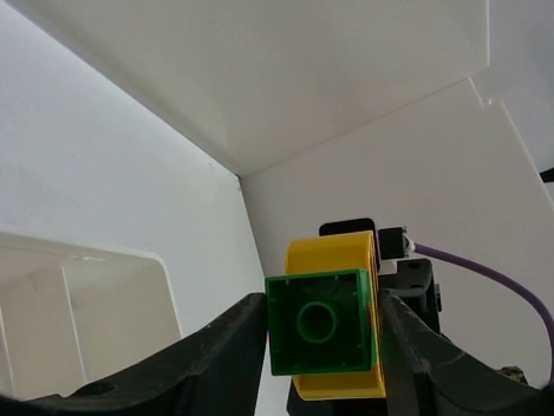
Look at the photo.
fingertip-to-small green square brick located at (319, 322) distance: 0.008 metres
